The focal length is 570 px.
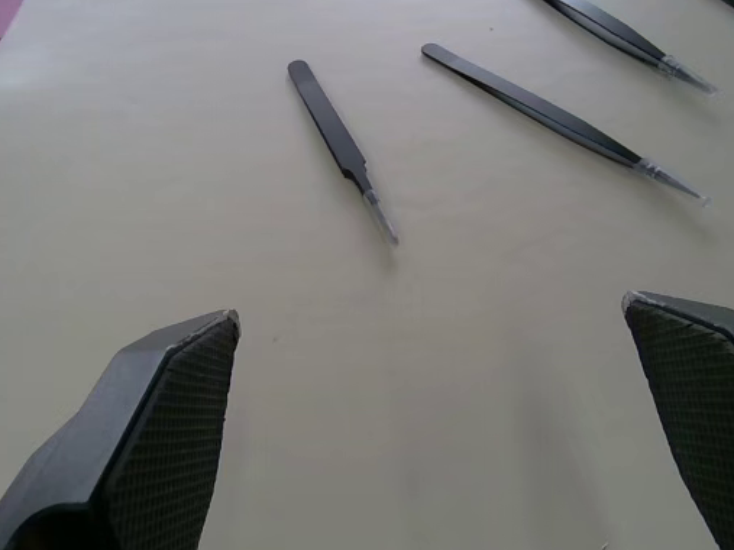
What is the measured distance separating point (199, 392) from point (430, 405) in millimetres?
65

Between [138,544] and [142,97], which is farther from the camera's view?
[142,97]

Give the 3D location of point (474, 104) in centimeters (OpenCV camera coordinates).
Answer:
(3.7, -5.9, 19.5)

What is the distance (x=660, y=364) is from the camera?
8.8 centimetres

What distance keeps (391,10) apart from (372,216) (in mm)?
116

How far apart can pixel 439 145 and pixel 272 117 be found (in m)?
0.060

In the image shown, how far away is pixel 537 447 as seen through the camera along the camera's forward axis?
0.407 ft

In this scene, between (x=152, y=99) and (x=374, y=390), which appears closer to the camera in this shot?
(x=374, y=390)

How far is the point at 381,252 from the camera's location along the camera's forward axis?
0.527 feet

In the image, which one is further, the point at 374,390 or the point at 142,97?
the point at 142,97

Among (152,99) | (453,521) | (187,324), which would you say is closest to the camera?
(187,324)

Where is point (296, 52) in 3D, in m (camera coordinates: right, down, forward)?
(-0.028, -0.088, 0.223)

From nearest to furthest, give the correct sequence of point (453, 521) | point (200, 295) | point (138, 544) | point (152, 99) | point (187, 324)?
point (138, 544) < point (187, 324) < point (453, 521) < point (200, 295) < point (152, 99)

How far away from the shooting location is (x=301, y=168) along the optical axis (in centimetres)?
18.4

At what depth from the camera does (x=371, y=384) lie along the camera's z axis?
0.136 metres

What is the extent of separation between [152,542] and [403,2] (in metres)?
0.232

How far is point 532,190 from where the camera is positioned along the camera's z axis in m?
0.170

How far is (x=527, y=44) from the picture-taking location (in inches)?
8.42

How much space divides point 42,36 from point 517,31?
0.206 meters

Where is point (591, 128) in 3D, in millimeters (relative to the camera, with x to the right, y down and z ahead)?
(74, -48, 185)

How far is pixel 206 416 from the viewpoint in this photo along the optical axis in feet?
0.277

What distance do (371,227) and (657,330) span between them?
93 mm

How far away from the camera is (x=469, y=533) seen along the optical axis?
4.56 inches
